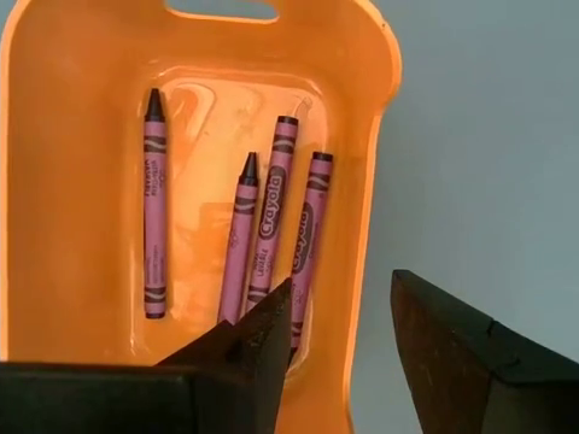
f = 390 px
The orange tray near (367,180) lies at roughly 12 cm from the camera.
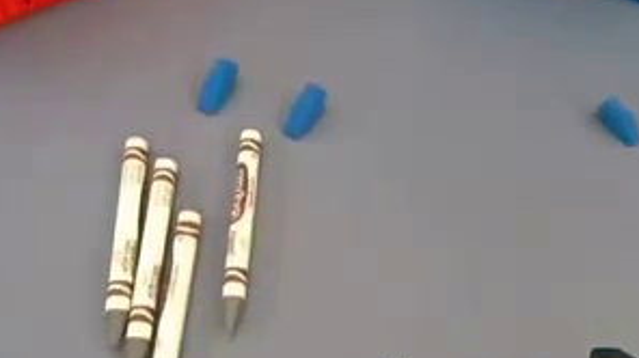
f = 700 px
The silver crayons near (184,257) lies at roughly 27 cm from the camera.
